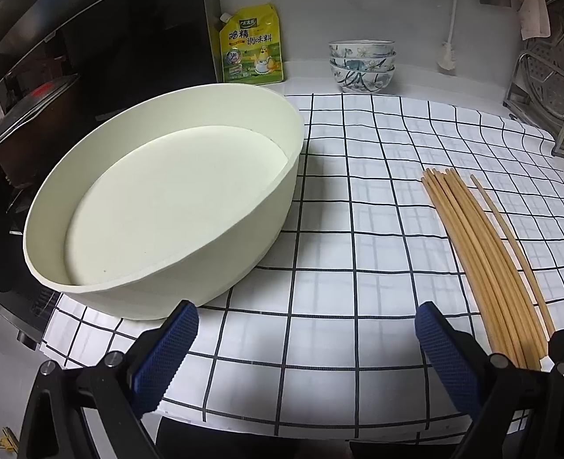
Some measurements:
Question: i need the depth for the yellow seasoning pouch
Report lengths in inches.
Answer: 17.8 inches.

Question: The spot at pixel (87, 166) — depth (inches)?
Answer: 10.7 inches.

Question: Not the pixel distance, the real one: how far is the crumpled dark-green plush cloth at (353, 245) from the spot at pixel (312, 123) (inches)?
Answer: I can't tell, because I don't see any crumpled dark-green plush cloth.

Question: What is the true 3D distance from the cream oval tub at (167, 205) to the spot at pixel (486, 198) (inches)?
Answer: 13.4 inches.

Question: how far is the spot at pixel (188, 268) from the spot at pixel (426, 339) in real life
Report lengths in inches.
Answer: 4.7 inches.

